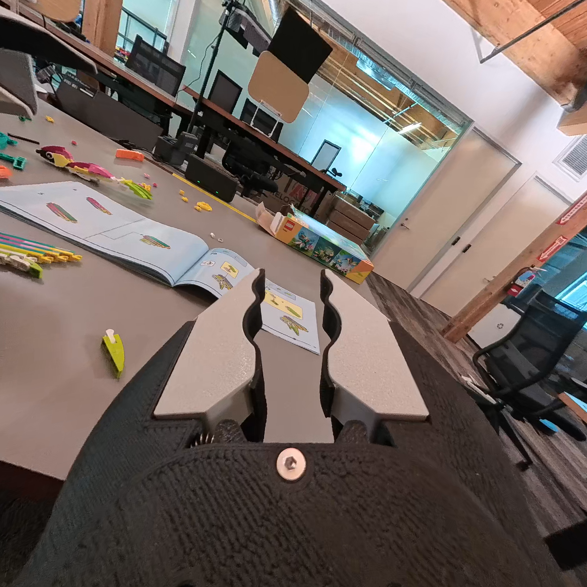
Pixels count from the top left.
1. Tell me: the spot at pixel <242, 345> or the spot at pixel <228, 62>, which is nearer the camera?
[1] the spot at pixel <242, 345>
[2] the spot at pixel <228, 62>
1
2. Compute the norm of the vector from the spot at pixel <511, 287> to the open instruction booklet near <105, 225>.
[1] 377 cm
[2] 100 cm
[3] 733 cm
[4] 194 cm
1
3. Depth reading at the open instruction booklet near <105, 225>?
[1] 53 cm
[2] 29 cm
2
